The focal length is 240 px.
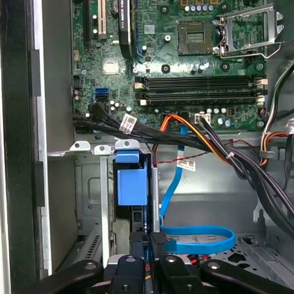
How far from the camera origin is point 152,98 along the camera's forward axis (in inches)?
11.94

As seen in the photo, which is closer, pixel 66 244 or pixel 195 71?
pixel 66 244

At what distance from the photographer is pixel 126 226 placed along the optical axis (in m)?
0.181

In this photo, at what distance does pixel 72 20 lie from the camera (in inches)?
12.25

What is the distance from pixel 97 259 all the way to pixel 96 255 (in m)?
0.010

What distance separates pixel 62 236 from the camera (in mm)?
251

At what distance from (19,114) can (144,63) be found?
0.648 ft

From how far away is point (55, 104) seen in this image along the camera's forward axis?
0.238 metres

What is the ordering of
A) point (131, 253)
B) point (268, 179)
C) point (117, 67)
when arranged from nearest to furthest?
1. point (131, 253)
2. point (268, 179)
3. point (117, 67)

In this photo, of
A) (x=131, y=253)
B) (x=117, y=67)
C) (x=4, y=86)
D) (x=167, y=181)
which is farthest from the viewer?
(x=167, y=181)

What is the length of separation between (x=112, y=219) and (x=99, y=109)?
4.98 inches

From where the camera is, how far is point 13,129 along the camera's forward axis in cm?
15.6

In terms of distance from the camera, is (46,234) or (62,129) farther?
(62,129)

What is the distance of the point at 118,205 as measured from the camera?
0.179 m

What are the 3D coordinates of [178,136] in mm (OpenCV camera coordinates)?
(32, -11, 260)

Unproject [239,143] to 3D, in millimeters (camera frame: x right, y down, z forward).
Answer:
(121, -5, 325)

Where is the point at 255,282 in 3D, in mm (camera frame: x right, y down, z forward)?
(43, 54, 99)

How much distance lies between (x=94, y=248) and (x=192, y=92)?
0.223 metres

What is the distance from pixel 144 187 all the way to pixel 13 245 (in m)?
0.098

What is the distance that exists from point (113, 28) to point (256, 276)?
30.5 centimetres

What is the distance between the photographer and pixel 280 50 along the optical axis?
0.992 feet

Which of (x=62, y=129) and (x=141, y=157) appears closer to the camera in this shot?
(x=141, y=157)

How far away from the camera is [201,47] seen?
31.3 cm
